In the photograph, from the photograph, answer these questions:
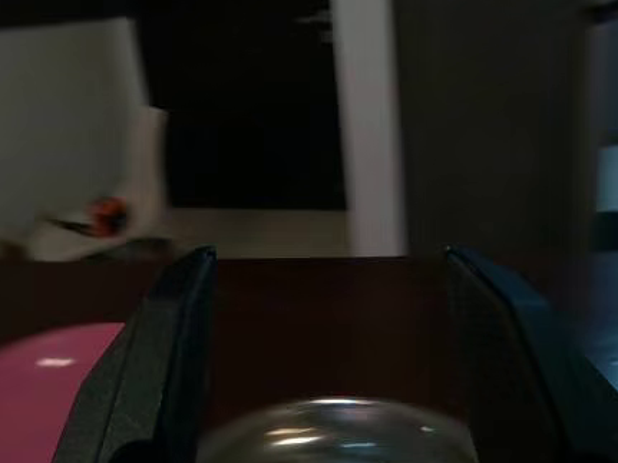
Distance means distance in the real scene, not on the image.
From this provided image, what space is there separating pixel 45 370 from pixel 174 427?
19.93 inches

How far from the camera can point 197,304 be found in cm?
8.6

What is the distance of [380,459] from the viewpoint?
36.0 centimetres

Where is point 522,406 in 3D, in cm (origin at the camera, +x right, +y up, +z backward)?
(2.8, -2.3, -8.0)

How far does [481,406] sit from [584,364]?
0.019 metres

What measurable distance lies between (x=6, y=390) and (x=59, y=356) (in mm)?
52

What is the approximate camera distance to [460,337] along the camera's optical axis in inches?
4.06

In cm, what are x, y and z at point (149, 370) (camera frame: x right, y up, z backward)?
(-2.0, -1.8, -7.3)

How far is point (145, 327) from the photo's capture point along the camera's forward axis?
8.0 cm

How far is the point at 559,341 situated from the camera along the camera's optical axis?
82mm

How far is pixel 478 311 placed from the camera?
0.094 meters

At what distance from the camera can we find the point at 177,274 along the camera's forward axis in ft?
0.299

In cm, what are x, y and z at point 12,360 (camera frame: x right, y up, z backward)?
(-26.6, -11.6, -50.9)

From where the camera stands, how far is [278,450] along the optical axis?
1.228 ft

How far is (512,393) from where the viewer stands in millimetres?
83
